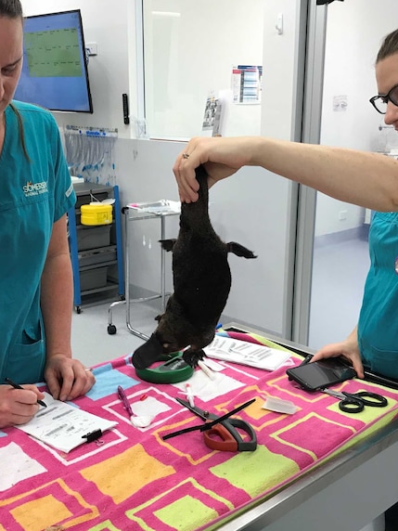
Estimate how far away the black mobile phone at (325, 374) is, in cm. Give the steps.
Edge pixels: (294, 382), (349, 361)
Actual size across the view ≈ 13.7 cm
Size in the image = √((349 − 294)² + (382 − 361)²) = 59 px
Focal length ≈ 590 px
Distance from the camera = focal length × actual size / size in the image = 590 × 13.7 / 59 = 137.0 cm
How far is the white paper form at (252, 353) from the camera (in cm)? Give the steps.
Edge pixels: (207, 346), (284, 365)
Actual size across the view ≈ 20.7 cm
Size in the image = √((284 − 207)² + (365 − 346)²) = 79 px
Distance from the camera = focal length × actual size / size in the image = 590 × 20.7 / 79 = 154.6 cm
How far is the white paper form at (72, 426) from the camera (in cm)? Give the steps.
Edge pixels: (43, 393), (116, 424)
Actual size across the view ≈ 15.9 cm
Size in the image = √((116 − 43)² + (424 − 393)²) = 79 px
Distance from the camera = focal length × actual size / size in the image = 590 × 15.9 / 79 = 118.7 cm
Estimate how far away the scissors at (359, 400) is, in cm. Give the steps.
Edge pixels: (327, 394), (385, 397)
Actual size across the view ≈ 12.4 cm
Size in the image = √((385 − 327)² + (397 − 394)²) = 58 px
Distance from the camera = focal length × actual size / size in the image = 590 × 12.4 / 58 = 126.1 cm
